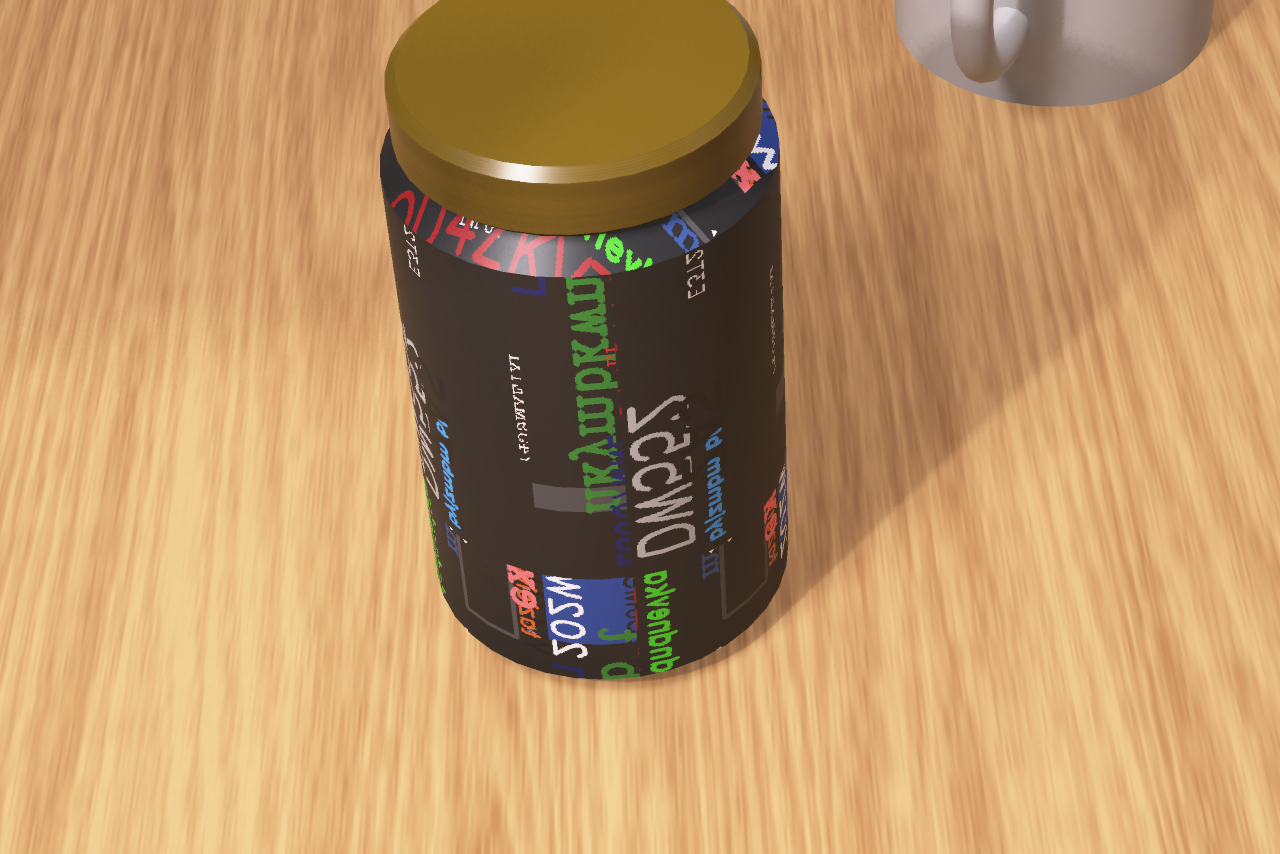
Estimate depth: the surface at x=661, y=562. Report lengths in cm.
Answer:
52.9 centimetres.
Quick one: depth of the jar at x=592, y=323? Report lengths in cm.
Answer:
48.7 centimetres.
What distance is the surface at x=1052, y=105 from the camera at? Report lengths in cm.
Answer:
68.7 centimetres.
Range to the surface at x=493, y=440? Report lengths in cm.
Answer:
51.2 centimetres.
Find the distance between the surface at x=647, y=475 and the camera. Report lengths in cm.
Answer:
51.3 centimetres.
